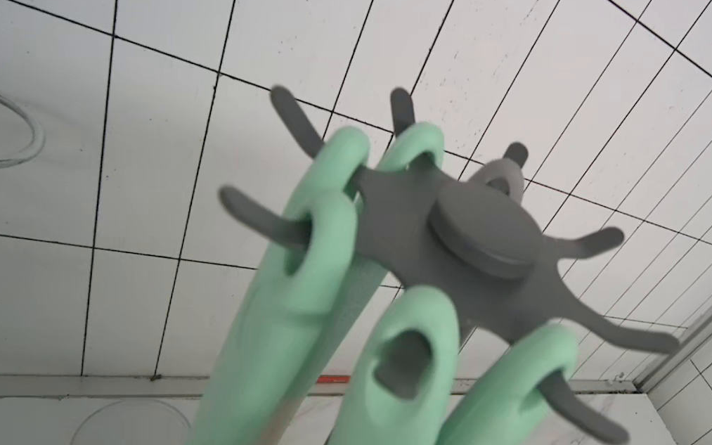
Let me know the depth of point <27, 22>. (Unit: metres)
approximately 0.345 m
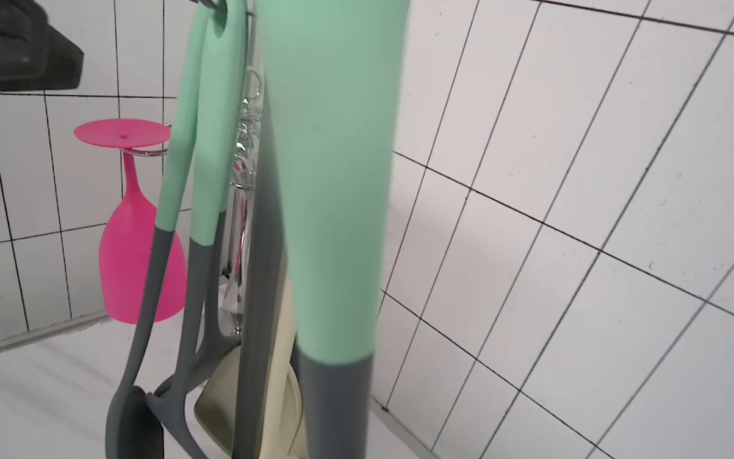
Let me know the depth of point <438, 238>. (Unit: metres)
approximately 0.474 m
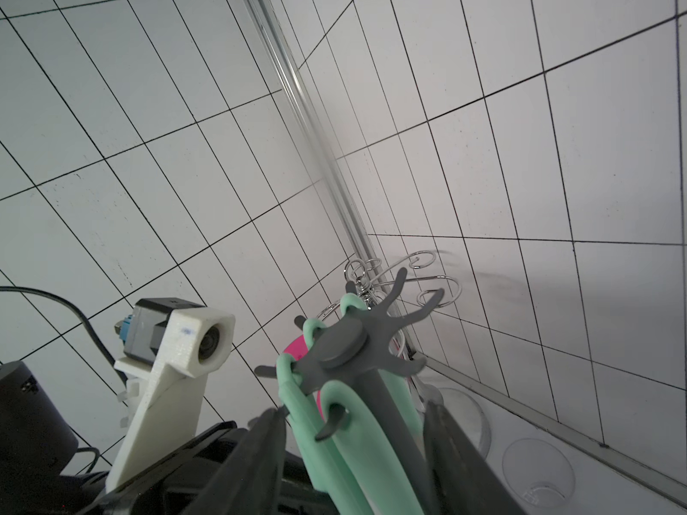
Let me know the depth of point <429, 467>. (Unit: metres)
approximately 0.087 m
